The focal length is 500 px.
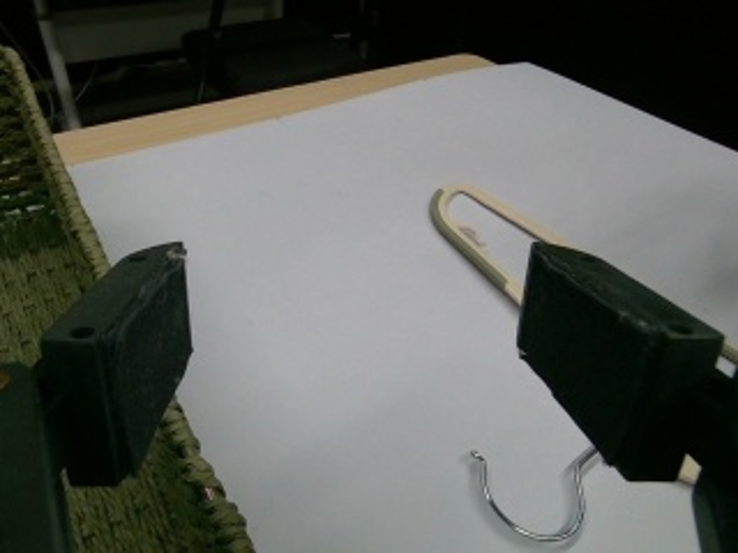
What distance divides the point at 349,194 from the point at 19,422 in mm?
369

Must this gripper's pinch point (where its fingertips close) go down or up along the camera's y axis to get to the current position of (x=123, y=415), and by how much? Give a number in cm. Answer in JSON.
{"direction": "down", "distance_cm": 1.9}

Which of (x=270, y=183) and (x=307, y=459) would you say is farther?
(x=270, y=183)

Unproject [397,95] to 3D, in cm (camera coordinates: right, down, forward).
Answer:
(3.2, -20.7, 57.6)

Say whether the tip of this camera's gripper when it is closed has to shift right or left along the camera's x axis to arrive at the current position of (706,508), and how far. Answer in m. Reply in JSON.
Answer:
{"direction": "right", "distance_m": 0.047}

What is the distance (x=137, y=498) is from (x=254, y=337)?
0.358 ft

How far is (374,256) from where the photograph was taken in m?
0.363

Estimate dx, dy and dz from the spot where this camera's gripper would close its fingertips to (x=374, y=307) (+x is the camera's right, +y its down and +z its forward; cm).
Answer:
(0.3, 1.8, 21.4)

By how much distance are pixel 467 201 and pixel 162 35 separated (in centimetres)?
147.5

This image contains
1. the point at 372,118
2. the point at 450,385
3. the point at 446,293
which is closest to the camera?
the point at 450,385

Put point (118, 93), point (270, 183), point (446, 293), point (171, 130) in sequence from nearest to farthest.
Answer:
point (446, 293) → point (270, 183) → point (171, 130) → point (118, 93)

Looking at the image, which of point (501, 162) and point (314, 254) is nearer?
point (314, 254)

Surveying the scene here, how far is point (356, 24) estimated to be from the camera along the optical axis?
1486 millimetres

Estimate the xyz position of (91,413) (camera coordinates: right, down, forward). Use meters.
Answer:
(-0.040, 0.020, 0.069)

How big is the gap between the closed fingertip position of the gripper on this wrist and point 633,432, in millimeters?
56

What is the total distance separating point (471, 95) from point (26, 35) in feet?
4.815

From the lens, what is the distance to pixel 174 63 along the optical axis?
2009mm

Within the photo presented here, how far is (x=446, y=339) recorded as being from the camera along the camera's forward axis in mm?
315

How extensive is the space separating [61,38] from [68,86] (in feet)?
0.435

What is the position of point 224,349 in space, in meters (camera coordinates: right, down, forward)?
(-0.084, 0.042, 0.284)

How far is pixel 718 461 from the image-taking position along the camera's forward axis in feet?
0.239

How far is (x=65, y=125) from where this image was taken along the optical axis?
1516mm

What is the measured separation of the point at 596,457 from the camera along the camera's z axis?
0.269m

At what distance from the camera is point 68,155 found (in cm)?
42.3

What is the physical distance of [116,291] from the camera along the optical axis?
0.080 metres

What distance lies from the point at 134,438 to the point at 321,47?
4.311 feet

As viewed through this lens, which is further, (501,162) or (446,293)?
(501,162)
